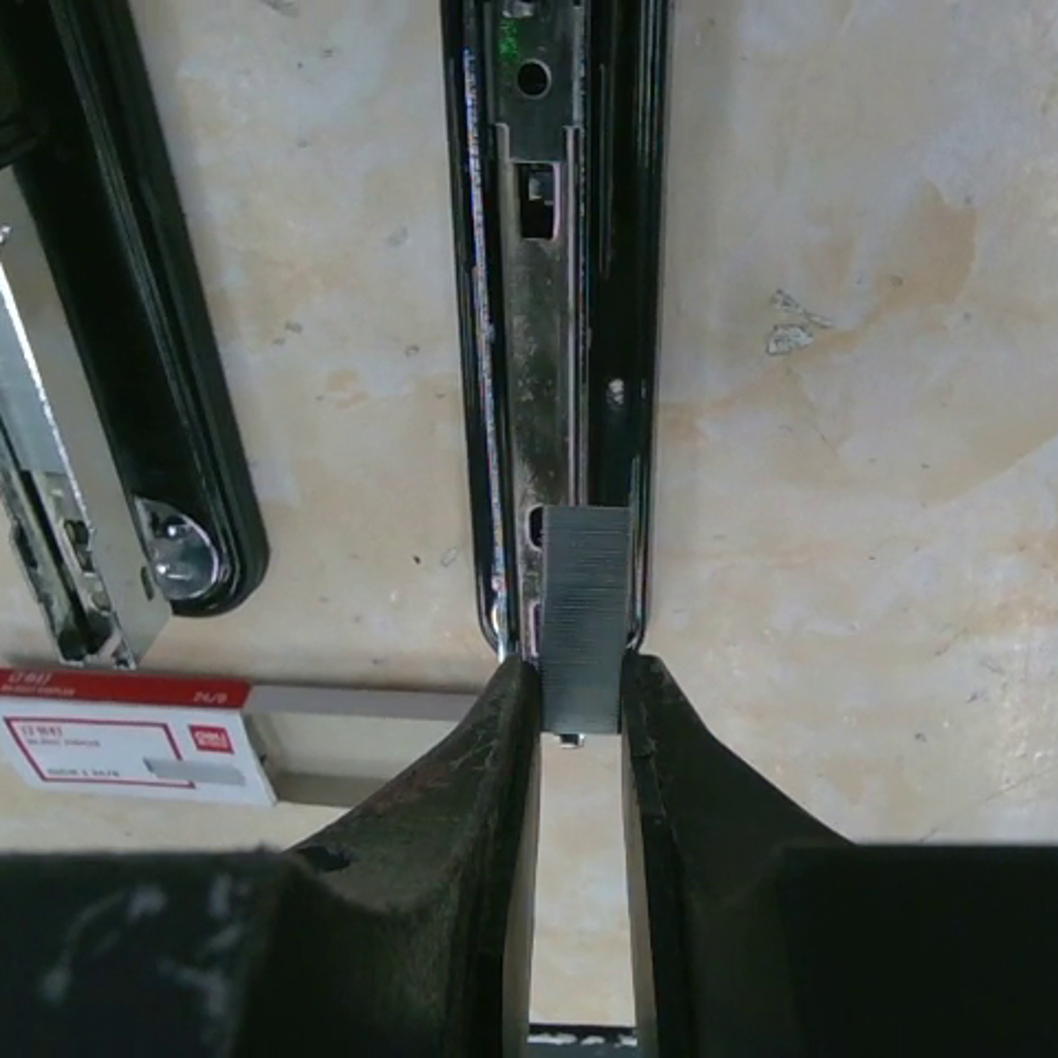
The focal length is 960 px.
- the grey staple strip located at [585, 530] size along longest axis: 3.3 cm
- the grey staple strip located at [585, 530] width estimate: 1.2 cm
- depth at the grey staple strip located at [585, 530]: 13.0 cm
